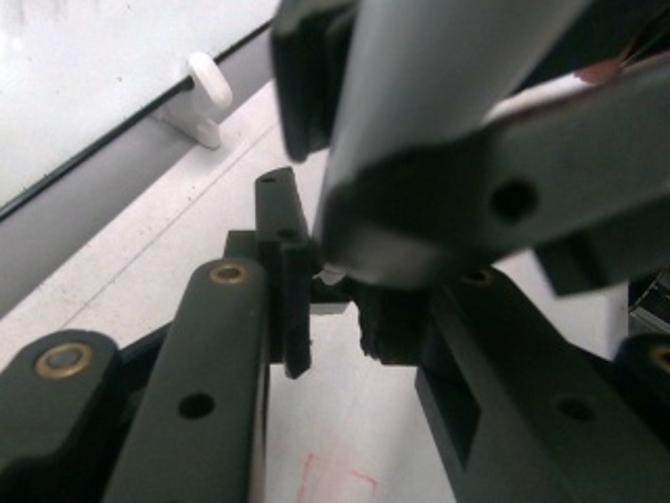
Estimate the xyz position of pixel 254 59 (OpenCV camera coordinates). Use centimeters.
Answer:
(-4.5, -10.7, 24.9)

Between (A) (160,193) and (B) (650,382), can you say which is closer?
(B) (650,382)

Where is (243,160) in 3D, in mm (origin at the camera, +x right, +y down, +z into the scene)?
(-42, -41, 204)

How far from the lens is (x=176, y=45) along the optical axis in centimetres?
17.2

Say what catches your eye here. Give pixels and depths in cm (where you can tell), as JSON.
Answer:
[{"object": "marker", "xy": [436, 95]}, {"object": "small white clip", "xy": [202, 99], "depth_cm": 17.8}]

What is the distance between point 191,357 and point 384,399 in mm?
117

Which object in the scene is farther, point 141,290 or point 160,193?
point 160,193

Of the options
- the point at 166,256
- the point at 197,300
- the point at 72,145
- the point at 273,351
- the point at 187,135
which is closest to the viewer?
the point at 197,300

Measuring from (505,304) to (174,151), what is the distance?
159 millimetres

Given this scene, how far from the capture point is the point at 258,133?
0.217 m

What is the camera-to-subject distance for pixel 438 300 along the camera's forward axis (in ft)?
0.270

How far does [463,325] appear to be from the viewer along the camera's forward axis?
2.80 inches

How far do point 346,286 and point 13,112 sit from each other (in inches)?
4.18

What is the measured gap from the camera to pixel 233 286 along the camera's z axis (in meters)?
0.075

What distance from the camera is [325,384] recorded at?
0.518ft

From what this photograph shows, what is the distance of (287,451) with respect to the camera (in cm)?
14.0

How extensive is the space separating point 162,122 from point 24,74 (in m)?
0.076

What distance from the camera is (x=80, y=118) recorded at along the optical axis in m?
0.137
